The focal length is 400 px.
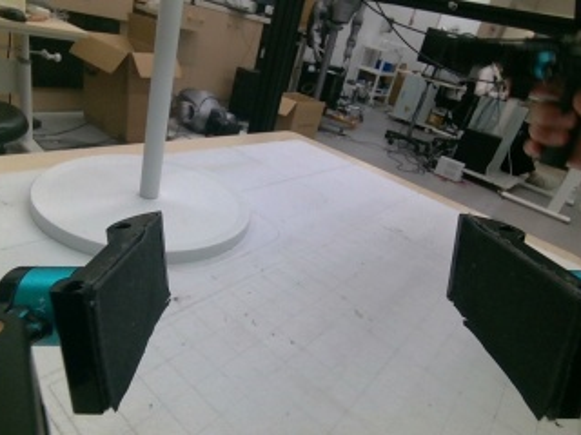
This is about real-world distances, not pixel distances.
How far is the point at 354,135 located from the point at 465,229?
3.983 metres

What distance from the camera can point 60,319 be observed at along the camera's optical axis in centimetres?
6.4

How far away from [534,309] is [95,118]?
270.4 centimetres

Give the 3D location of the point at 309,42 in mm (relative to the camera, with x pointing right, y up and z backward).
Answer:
(170, 1598, -3598)

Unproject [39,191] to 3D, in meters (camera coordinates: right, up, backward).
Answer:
(-0.229, 0.024, -0.346)

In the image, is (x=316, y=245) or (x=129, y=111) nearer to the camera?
(x=316, y=245)

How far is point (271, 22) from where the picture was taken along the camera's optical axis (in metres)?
1.461

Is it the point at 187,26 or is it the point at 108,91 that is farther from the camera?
the point at 187,26

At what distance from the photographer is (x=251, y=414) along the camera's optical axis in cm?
21.9

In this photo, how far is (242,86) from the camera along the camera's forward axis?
3406mm

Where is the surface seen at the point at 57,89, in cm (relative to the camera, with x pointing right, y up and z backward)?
(-143.7, 78.8, -234.1)

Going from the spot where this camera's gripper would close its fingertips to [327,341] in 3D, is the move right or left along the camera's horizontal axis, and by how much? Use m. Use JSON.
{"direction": "right", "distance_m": 0.023}

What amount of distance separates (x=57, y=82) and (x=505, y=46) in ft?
8.632

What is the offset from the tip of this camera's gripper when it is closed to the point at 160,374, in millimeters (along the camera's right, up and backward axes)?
(-80, -84, -112)

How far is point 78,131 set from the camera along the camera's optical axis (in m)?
2.260

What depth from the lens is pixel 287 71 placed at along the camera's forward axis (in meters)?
1.545

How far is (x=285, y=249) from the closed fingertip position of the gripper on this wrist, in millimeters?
277

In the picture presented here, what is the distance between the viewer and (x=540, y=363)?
74 mm

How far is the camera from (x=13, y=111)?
1.090 meters

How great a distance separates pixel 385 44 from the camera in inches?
178.44

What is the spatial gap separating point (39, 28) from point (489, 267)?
5.568 ft

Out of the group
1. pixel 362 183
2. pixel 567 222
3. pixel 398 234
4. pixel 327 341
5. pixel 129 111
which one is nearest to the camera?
pixel 327 341

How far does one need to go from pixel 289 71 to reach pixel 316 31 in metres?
2.358

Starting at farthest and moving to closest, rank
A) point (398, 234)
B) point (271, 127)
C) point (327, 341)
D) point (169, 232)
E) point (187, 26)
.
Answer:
point (187, 26) → point (271, 127) → point (398, 234) → point (169, 232) → point (327, 341)

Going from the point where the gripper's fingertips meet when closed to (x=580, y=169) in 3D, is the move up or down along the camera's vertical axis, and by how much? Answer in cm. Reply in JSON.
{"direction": "up", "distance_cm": 5.3}

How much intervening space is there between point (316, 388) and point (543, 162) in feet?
1.035

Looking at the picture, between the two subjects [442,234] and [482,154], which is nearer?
[442,234]
